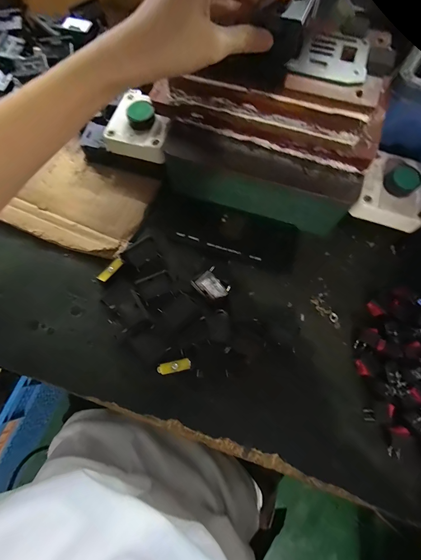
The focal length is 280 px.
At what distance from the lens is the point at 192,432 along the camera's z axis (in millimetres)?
264

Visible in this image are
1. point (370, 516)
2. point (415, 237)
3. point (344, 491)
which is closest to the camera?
point (344, 491)

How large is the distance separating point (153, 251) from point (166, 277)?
0.034 meters

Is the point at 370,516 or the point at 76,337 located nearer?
the point at 76,337

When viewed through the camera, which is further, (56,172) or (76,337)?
(56,172)

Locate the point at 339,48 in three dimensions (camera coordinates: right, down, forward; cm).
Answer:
(10.9, -19.7, 23.8)

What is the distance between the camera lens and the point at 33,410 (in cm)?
75.3

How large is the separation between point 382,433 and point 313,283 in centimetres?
15.1

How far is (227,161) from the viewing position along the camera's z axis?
27.7cm

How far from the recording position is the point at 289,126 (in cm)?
25.7

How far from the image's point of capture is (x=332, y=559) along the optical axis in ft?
2.578

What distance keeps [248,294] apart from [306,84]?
190 mm

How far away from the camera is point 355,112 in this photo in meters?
0.225

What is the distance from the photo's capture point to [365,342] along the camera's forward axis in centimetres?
27.4

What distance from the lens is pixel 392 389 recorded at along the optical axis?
0.837 ft

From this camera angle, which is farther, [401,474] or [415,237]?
[415,237]

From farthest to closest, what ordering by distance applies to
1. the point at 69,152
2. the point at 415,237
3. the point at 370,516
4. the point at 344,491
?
the point at 370,516 > the point at 69,152 > the point at 415,237 > the point at 344,491

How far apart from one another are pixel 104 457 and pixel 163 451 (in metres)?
0.072

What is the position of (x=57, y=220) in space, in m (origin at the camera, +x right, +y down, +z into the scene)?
(-0.176, -0.069, 0.322)

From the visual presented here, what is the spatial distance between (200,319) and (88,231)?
0.540ft

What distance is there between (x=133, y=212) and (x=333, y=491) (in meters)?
0.338

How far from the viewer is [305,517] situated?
0.857 meters

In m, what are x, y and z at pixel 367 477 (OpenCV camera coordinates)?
(0.143, 0.179, 0.254)
